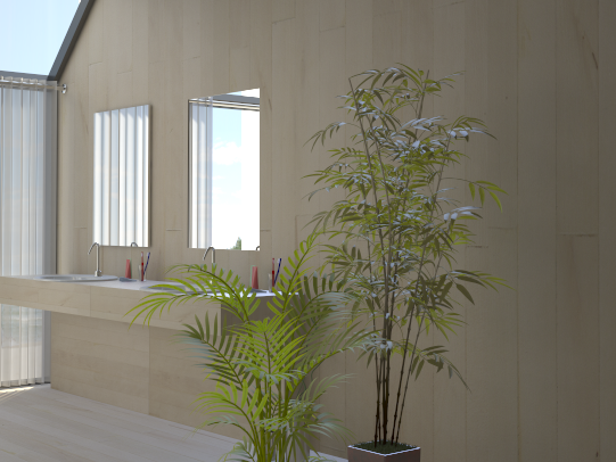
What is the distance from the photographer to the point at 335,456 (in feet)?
16.1

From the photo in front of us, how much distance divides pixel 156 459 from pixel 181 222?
156 centimetres

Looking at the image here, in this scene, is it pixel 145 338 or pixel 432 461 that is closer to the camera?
pixel 432 461

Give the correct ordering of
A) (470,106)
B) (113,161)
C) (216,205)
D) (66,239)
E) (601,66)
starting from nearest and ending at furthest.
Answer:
(601,66)
(470,106)
(216,205)
(113,161)
(66,239)

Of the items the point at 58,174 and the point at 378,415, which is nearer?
the point at 378,415

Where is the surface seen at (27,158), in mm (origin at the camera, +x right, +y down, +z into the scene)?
(-1895, -489, 6717)

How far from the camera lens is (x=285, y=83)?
5.19 meters

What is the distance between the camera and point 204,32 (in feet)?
18.7

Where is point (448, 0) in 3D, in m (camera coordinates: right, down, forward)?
(0.61, -1.00, 4.39)

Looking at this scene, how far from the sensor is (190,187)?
229 inches

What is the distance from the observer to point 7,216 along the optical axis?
6.64m

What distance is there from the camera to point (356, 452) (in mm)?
3909

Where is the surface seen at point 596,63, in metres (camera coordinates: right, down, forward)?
(1.09, -0.64, 3.86)

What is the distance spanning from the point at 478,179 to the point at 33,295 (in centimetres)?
309

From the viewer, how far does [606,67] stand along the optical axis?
3.83 meters

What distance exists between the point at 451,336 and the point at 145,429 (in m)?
1.96

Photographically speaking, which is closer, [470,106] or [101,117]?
[470,106]

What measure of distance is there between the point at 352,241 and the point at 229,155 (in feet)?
3.50

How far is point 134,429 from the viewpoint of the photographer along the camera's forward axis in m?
5.48

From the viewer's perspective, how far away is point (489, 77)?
13.9ft

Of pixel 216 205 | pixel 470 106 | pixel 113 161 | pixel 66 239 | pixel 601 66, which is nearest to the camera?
pixel 601 66

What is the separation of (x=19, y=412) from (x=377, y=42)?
10.1ft

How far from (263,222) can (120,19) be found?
6.36 feet
